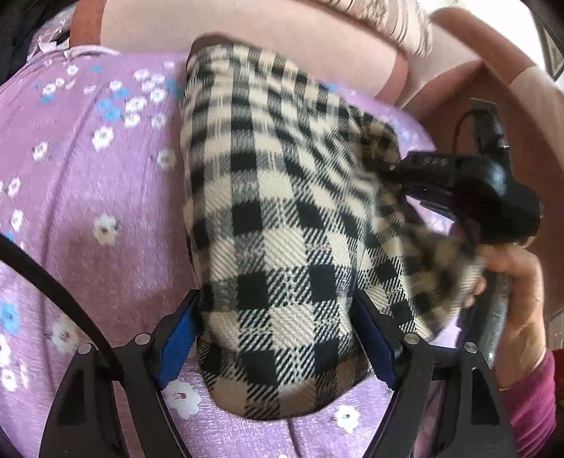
Query: For pixel (x=117, y=113) and pixel (x=133, y=328), how much farther from the camera is the first?
[1] 10 cm
[2] 3 cm
[3] 6 cm
[4] 18 cm
Result: 3
Query: depth of pixel (x=150, y=125)
[1] 19 cm
[2] 30 cm
[3] 8 cm
[4] 13 cm
Result: 1
Query: Measure pixel (x=150, y=125) to pixel (x=117, y=113), straight line.
[1] 5 cm
[2] 13 cm
[3] 21 cm
[4] 8 cm
Result: 1
Query: I need to know which is nearer the camera, pixel (x=125, y=269) or pixel (x=361, y=68).
[1] pixel (x=125, y=269)
[2] pixel (x=361, y=68)
Result: 1
Query: quick check: pixel (x=336, y=408) or pixel (x=129, y=311) closer to cam?
[1] pixel (x=336, y=408)
[2] pixel (x=129, y=311)
Result: 2
Query: Straight-line distance, pixel (x=133, y=328) to pixel (x=125, y=269)?
[1] 3 cm
[2] 5 cm
Result: 2
Query: I'd like to know the distance between pixel (x=336, y=408) and pixel (x=129, y=311).
[1] 40 cm
[2] 19 cm
[3] 4 cm
[4] 9 cm
Result: 2
